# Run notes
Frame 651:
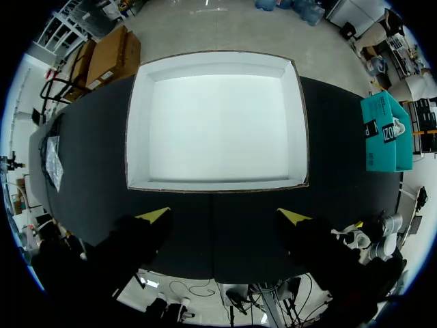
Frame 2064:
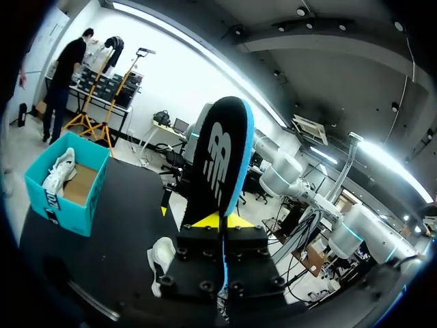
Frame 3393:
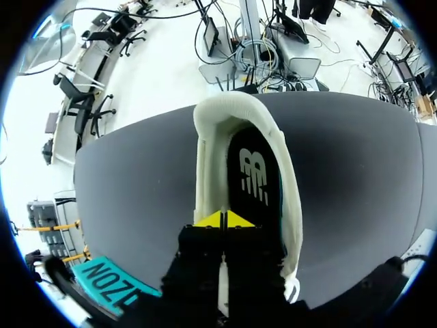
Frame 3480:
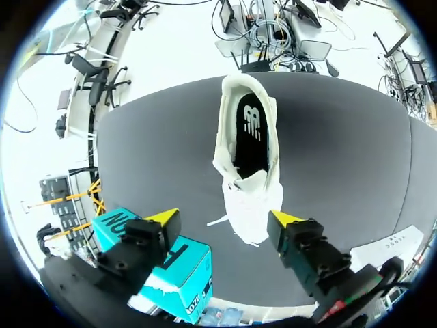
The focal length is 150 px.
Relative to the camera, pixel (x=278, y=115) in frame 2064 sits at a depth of 4320 millimeters.
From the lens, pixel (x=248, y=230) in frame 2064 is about 84 millimeters away.
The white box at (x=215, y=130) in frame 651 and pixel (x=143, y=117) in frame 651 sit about 193 millimeters from each other.
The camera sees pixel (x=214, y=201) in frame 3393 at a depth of 129 millimeters.
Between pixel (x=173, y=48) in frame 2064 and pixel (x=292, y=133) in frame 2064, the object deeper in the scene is pixel (x=292, y=133) in frame 2064.
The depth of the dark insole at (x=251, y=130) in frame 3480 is 224 millimeters.
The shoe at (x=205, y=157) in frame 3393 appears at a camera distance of 127 millimeters.
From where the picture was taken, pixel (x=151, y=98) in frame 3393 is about 1261 millimeters away.
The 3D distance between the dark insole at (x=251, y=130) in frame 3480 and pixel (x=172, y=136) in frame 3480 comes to 200 millimeters.
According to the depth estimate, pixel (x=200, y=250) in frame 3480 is 301 millimeters from the camera.
